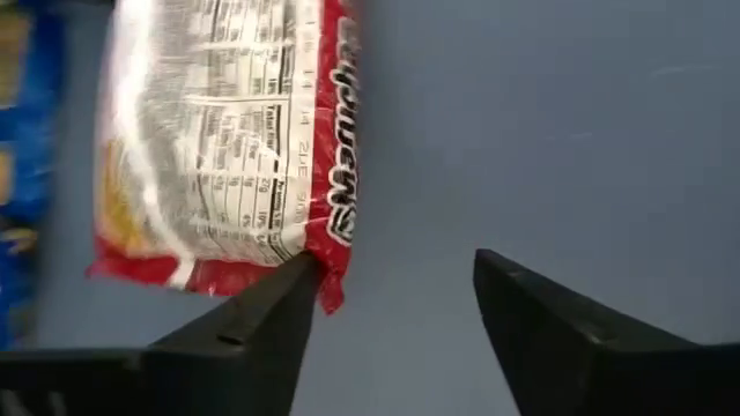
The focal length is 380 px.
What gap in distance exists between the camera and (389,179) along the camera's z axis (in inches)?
5.96

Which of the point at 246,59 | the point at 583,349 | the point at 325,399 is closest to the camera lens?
the point at 583,349

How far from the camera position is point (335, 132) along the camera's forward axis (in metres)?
0.107

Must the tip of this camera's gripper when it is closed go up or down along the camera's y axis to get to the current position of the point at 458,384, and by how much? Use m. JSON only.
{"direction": "down", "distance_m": 0.058}

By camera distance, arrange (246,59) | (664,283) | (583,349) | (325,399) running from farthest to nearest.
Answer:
(325,399), (664,283), (246,59), (583,349)

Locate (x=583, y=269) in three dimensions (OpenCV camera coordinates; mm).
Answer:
(80, 23, 139)

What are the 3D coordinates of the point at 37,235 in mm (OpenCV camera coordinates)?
(-168, 15, 190)

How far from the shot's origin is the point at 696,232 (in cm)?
12.6

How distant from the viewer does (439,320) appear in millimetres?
158

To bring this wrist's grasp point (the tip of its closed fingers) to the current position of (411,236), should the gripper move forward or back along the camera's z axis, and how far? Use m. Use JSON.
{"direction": "forward", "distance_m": 0.045}

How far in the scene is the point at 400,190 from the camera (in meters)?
0.151

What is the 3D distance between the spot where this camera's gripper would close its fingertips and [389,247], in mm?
48

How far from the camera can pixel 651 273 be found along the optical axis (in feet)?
0.435

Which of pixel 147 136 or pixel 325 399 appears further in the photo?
pixel 325 399

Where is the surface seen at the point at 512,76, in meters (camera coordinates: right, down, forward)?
(0.051, -0.046, 0.132)

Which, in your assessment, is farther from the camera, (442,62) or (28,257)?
(28,257)

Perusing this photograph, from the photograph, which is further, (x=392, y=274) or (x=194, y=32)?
(x=392, y=274)

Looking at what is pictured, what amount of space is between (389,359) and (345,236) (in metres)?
0.086

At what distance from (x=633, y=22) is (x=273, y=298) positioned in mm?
137

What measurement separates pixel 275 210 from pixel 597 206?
0.363 ft

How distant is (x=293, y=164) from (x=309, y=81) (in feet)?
0.080

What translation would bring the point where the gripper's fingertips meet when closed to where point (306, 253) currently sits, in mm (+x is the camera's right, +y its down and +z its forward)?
(-27, -6, -8)

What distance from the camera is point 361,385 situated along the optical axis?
0.175 meters

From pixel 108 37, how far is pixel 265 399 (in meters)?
0.185

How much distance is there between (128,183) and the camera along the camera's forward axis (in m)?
0.122

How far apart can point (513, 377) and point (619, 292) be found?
79 millimetres

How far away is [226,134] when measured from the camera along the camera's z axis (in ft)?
0.366
